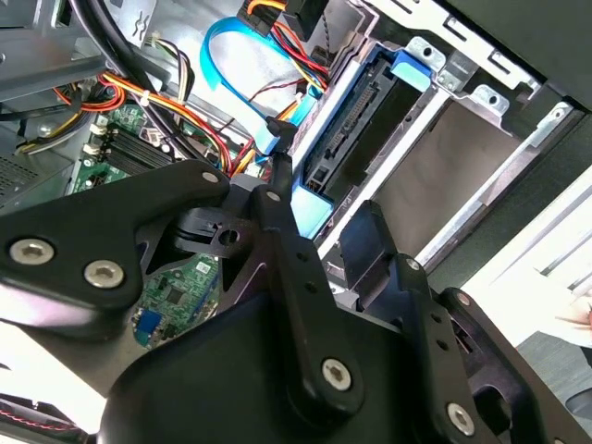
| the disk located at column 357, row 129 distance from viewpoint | 170 mm |
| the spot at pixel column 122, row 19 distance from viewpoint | 236 mm |
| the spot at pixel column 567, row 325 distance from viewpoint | 417 mm |
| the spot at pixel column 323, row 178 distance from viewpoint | 182 mm |
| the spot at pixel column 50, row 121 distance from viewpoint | 317 mm |
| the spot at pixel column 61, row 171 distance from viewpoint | 328 mm |
